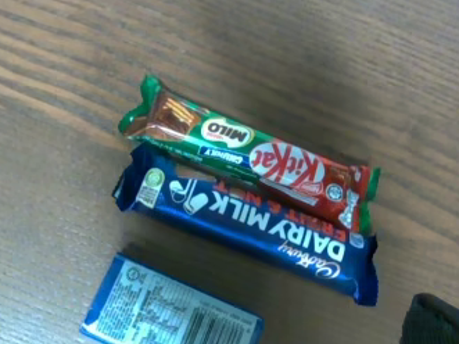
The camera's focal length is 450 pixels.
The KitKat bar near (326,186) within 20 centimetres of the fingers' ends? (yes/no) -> yes
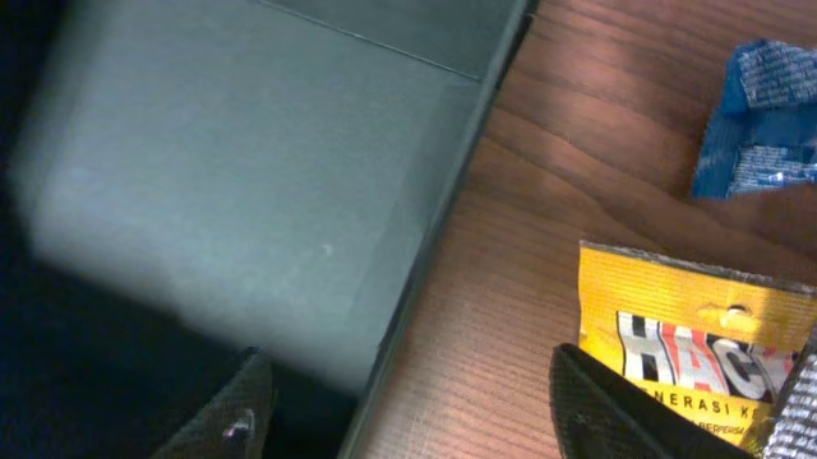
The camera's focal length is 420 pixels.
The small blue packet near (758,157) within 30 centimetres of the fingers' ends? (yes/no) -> yes
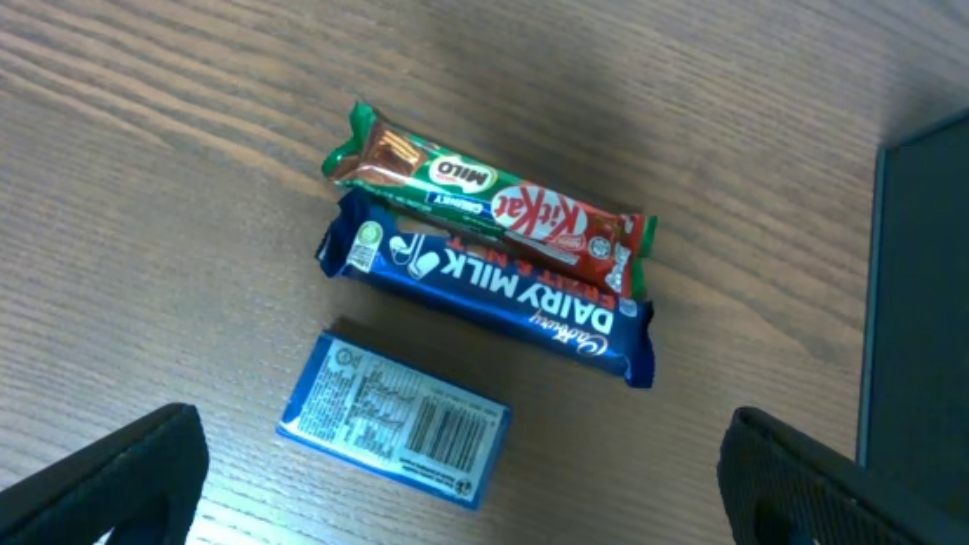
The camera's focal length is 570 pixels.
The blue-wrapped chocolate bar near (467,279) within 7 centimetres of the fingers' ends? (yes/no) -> no
